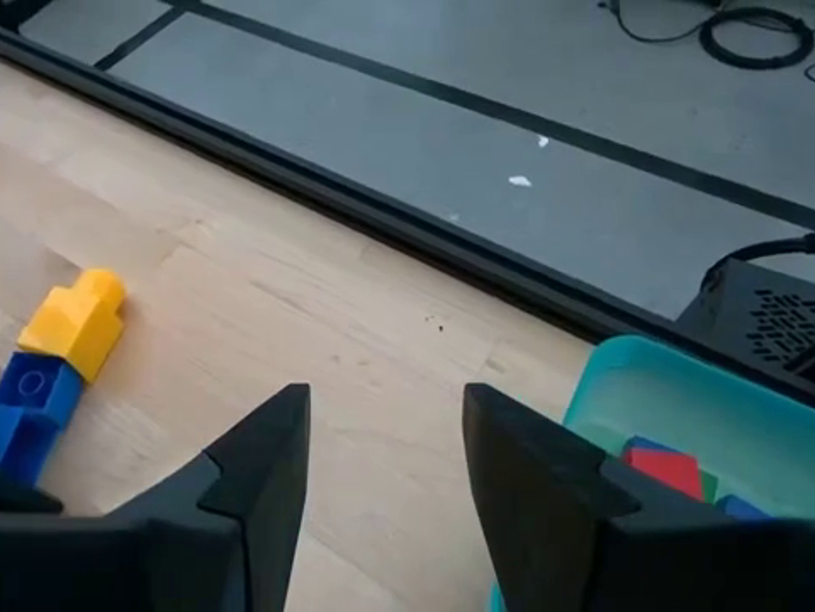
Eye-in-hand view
**What distance along the pointing axis separates the jaws from the teal tray at (705, 424)?**
The teal tray at (705, 424): 10.9 centimeters.

**Before approaching the teal tray at (705, 424), how far must I move horizontally and vertically to be lined up?**
Needs 15.1 centimeters right and 7.5 centimeters down to point at the teal tray at (705, 424).

